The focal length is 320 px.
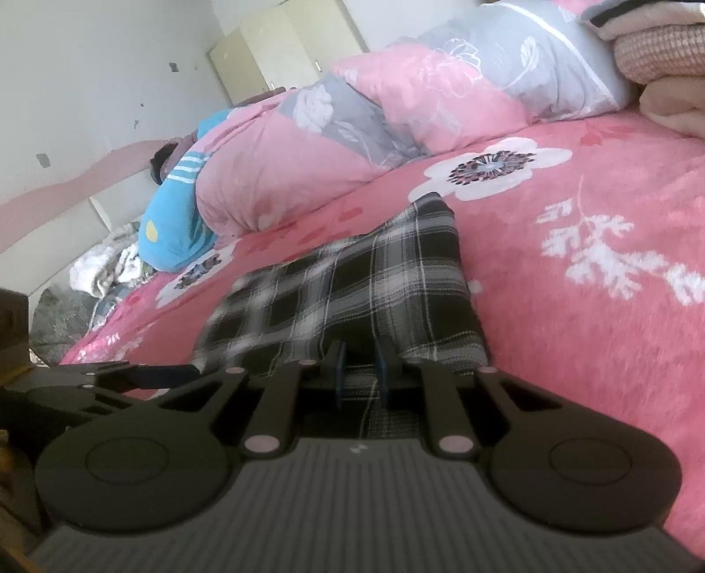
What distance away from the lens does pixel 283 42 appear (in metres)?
1.858

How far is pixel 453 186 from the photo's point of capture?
0.444 meters

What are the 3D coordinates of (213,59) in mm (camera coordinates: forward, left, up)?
(1999, 1103, 1618)

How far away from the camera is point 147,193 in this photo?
128.6 centimetres

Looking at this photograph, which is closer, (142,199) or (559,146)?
(559,146)

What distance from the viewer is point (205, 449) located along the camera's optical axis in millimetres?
51

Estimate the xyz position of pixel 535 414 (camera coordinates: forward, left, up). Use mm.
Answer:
(60, -39, -31)

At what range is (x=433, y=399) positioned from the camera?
0.074 m

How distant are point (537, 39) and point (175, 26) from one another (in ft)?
8.322

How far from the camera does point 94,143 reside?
111.5cm

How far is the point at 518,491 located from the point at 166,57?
2494 millimetres

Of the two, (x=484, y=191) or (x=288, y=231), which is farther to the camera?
(x=288, y=231)

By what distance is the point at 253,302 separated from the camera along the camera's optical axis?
11.32 inches

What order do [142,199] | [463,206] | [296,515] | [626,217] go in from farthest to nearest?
[142,199] → [463,206] → [626,217] → [296,515]

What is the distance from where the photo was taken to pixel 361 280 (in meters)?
0.214

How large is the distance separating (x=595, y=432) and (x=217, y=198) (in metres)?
0.732

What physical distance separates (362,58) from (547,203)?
487mm

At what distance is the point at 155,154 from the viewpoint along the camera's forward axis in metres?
1.310

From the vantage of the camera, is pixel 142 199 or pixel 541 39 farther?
pixel 142 199

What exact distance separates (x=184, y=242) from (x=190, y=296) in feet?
0.849

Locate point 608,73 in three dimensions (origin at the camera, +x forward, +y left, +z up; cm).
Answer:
(37.1, -43.3, 34.1)

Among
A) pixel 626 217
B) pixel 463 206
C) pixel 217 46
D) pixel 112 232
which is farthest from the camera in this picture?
pixel 217 46

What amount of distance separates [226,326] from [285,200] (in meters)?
0.407
